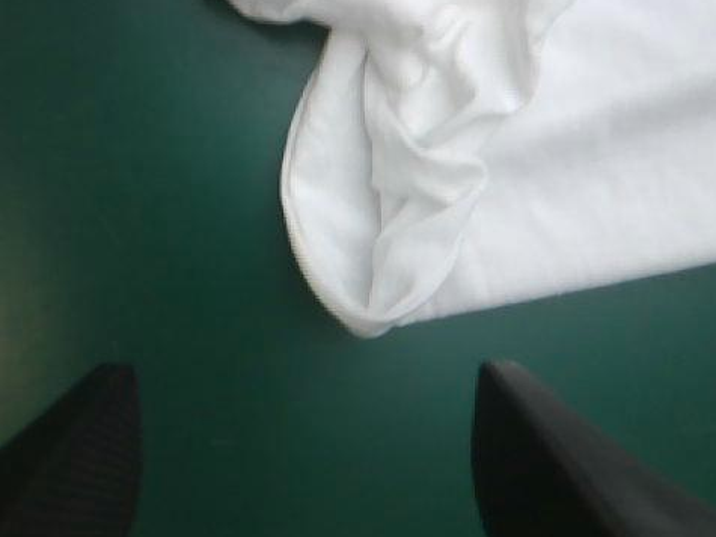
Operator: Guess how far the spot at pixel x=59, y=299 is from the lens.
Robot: 10.0 inches.
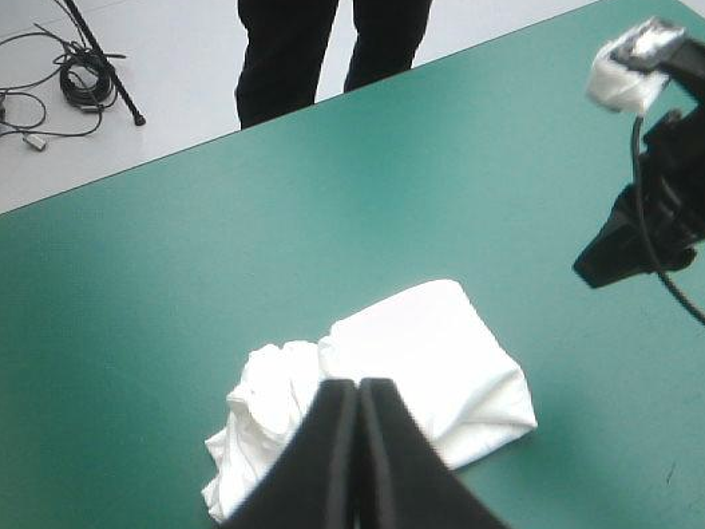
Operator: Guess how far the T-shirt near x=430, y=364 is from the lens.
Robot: 20.2 inches.
